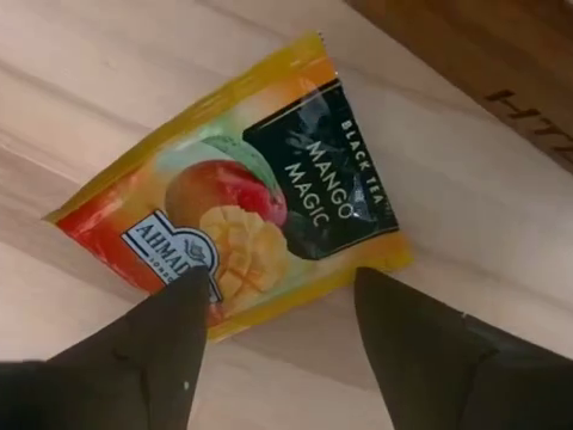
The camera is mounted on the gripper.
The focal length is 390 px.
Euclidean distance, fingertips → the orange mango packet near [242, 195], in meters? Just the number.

0.032

